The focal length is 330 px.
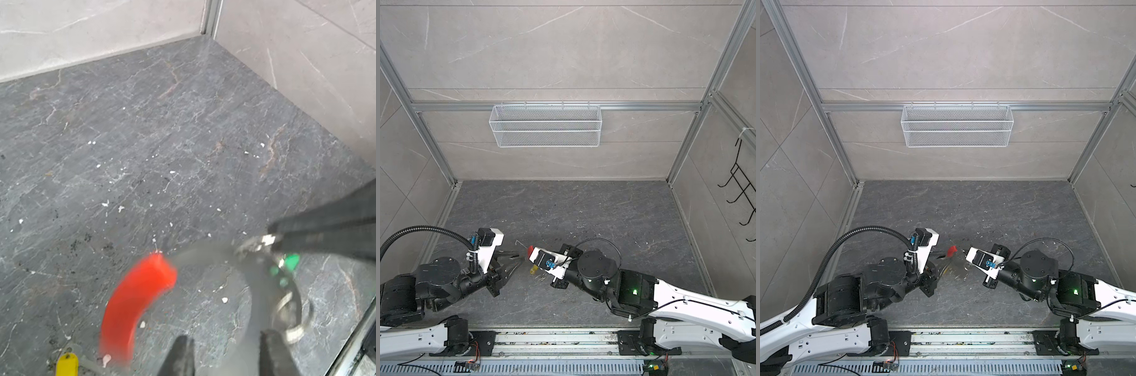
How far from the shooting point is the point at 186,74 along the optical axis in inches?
31.12

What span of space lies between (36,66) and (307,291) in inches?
25.81

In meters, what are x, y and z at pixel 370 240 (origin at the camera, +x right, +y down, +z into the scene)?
(0.063, 0.017, 0.108)

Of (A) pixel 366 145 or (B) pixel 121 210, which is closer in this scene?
(B) pixel 121 210

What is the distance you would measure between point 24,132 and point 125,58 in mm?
305

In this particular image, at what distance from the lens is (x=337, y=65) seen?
725mm

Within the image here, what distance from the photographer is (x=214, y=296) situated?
0.473 m

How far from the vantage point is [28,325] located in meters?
0.425

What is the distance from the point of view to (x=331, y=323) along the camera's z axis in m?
0.470

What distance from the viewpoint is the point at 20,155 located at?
570mm

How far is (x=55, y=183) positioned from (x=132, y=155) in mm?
132

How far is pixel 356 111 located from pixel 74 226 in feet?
2.105

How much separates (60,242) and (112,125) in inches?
9.45

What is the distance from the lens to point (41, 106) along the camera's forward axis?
647mm

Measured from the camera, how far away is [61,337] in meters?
0.421

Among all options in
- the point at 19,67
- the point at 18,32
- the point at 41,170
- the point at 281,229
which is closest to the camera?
the point at 281,229

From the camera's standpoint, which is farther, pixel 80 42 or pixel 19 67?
pixel 80 42

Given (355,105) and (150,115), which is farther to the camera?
(355,105)

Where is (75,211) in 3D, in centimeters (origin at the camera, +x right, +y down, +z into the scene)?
(-16.2, 3.0, 52.4)

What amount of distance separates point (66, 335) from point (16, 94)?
437 mm

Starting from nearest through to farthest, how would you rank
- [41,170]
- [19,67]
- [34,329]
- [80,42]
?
1. [34,329]
2. [41,170]
3. [19,67]
4. [80,42]

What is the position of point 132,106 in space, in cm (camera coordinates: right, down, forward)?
(-10.7, -15.7, 68.8)

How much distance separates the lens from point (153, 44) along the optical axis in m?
0.848
